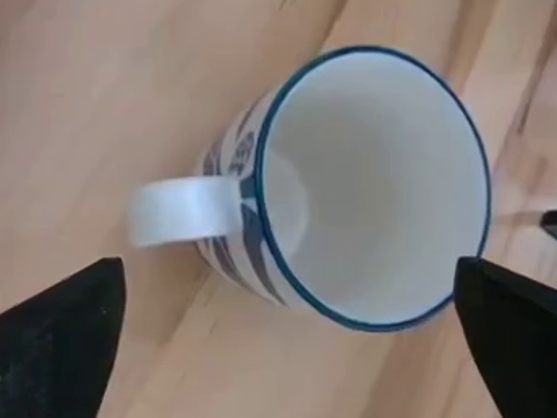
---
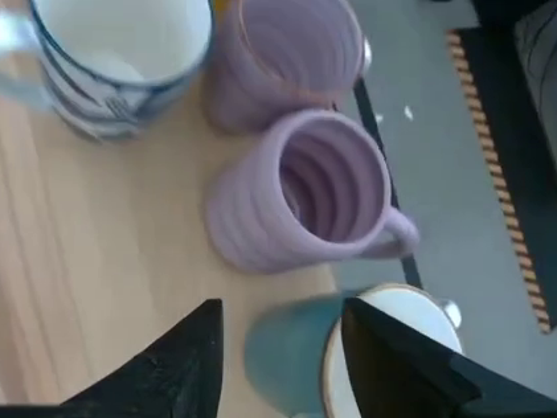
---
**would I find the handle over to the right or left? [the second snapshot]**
right

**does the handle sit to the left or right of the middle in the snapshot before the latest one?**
left

